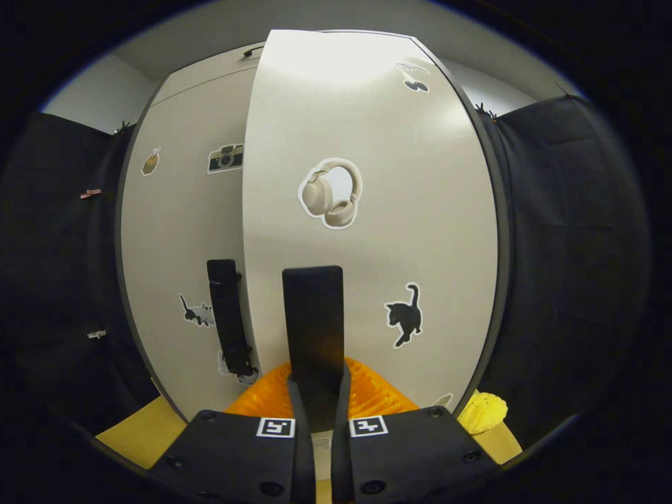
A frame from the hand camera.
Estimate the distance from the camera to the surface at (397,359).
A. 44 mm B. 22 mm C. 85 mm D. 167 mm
D. 167 mm
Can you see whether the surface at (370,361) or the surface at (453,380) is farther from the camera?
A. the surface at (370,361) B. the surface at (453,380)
B. the surface at (453,380)
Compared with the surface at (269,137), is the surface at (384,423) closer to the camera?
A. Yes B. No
A. Yes
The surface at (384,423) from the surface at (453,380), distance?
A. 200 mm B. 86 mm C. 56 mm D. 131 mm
A. 200 mm
